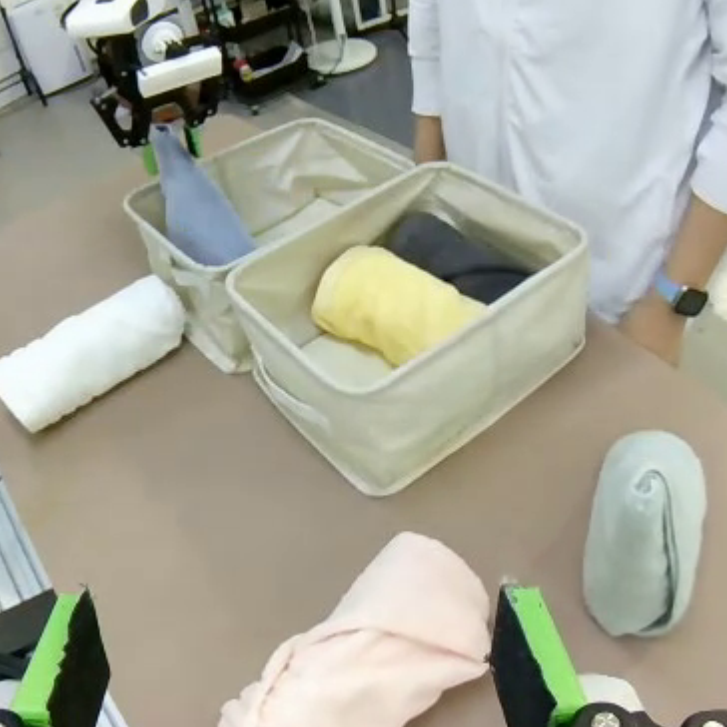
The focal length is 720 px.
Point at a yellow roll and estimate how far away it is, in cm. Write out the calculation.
Position in the image: (380, 304)
Endpoints: (373, 348), (417, 267)
Size in the image = sqrt((417 - 373)^2 + (348 - 267)^2) = 92 px
Physical size: about 9.0 cm
Depth = focal length * physical size / size in the image = 720 * 9.0 / 92 = 70.4 cm
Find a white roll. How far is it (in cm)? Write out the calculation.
Position in the image: (106, 344)
Endpoints: (5, 404), (178, 300)
Size in the image = sqrt((178 - 5)^2 + (404 - 300)^2) = 202 px
Physical size: about 21.6 cm
Depth = focal length * physical size / size in the image = 720 * 21.6 / 202 = 77.0 cm
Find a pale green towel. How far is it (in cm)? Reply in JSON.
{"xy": [652, 494], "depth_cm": 35.9}
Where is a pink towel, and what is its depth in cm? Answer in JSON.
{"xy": [404, 640], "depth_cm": 45.8}
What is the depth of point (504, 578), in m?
0.555
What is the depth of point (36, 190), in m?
3.110
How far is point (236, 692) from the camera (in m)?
0.535
